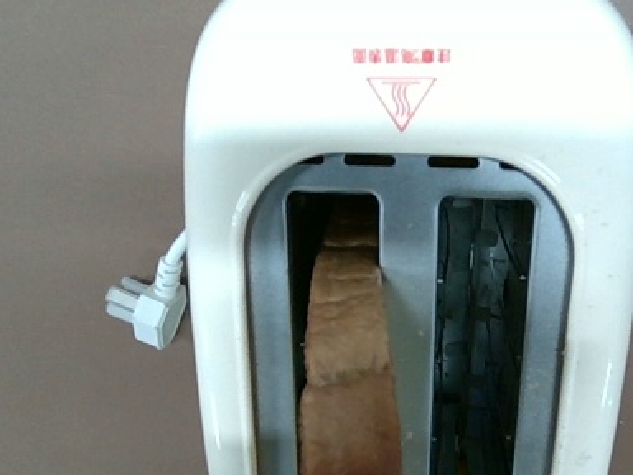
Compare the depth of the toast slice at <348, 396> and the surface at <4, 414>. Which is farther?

the surface at <4, 414>

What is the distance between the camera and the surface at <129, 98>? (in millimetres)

around 341 mm

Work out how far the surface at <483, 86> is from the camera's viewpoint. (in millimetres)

around 152 mm

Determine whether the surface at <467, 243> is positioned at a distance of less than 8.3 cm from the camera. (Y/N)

N

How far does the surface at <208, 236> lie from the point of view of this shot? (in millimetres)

around 177 mm

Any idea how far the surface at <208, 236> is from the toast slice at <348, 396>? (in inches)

around 2.7 in

